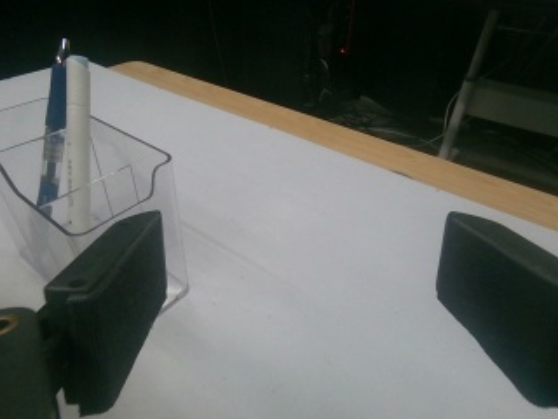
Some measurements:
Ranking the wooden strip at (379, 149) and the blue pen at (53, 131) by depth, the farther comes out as the wooden strip.
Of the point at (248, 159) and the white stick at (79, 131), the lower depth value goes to the white stick at (79, 131).
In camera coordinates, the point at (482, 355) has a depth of 227 mm.
